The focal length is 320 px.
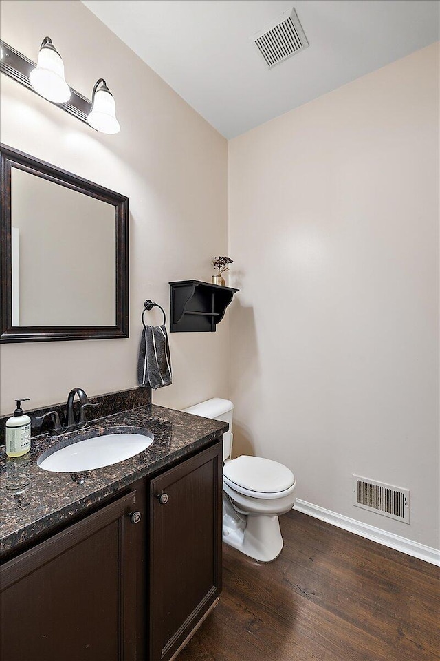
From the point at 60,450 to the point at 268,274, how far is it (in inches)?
66.0

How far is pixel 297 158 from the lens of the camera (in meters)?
2.14

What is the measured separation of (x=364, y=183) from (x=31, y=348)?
6.45 ft

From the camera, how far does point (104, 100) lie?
4.50ft

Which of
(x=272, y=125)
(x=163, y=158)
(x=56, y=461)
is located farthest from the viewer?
(x=272, y=125)

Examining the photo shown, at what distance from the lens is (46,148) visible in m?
1.29

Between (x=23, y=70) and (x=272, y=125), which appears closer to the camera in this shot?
(x=23, y=70)

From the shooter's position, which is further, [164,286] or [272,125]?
[272,125]

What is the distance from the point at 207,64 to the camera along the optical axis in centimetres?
178

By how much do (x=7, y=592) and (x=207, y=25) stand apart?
226cm

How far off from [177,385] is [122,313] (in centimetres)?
63

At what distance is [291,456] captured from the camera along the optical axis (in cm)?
219

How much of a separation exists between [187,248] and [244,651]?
6.47 feet

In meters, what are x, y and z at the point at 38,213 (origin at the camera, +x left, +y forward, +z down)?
(0.73, 1.27, -0.47)

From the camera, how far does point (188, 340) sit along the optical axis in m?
2.07

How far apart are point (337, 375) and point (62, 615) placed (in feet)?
5.61

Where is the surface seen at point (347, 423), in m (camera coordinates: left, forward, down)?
(-0.79, 1.96, 0.58)

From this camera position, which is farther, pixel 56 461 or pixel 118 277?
pixel 118 277

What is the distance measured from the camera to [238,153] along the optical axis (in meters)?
2.42

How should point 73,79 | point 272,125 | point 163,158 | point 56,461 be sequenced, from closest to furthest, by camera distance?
point 56,461 → point 73,79 → point 163,158 → point 272,125

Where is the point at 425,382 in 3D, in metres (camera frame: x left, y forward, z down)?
(-1.11, 1.71, 0.28)

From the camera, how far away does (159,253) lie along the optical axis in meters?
1.83

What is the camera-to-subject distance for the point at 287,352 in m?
2.20
